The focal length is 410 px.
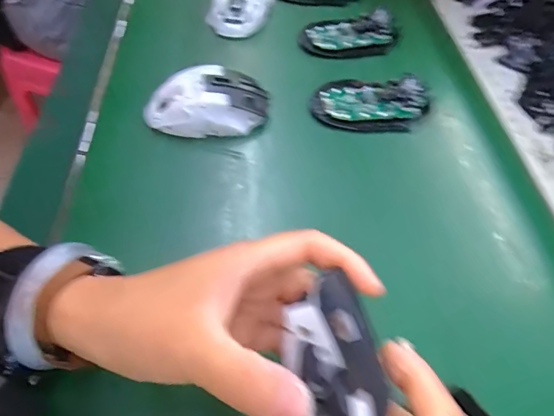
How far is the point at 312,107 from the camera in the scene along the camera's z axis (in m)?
0.40

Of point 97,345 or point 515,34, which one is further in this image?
point 515,34

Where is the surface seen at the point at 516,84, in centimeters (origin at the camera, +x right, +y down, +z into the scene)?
(24.8, -12.8, 44.2)

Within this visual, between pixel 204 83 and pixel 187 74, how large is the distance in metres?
0.02

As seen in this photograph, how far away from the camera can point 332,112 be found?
0.39 meters

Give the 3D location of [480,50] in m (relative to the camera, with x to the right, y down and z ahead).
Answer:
(0.231, -0.180, 0.480)

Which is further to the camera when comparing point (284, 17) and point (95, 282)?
point (284, 17)

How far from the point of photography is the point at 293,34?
0.48 meters

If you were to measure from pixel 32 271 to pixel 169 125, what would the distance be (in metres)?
0.20

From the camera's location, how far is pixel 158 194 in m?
0.37

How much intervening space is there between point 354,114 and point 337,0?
0.21 m

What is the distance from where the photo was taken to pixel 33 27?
0.78m

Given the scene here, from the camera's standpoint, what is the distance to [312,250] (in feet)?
0.64

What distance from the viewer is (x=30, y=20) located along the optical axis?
0.78 metres

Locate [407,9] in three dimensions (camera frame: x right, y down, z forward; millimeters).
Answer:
(159, -243, 509)

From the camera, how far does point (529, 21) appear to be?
0.51m

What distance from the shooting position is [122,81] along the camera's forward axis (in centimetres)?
53.6

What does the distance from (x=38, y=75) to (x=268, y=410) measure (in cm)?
98.7

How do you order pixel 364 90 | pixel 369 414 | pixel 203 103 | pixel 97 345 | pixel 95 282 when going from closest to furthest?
pixel 369 414
pixel 97 345
pixel 95 282
pixel 203 103
pixel 364 90

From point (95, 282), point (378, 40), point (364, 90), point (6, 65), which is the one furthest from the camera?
point (6, 65)

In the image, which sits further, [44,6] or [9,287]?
[44,6]

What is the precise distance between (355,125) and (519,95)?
7.09 inches

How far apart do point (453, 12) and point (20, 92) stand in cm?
94.2
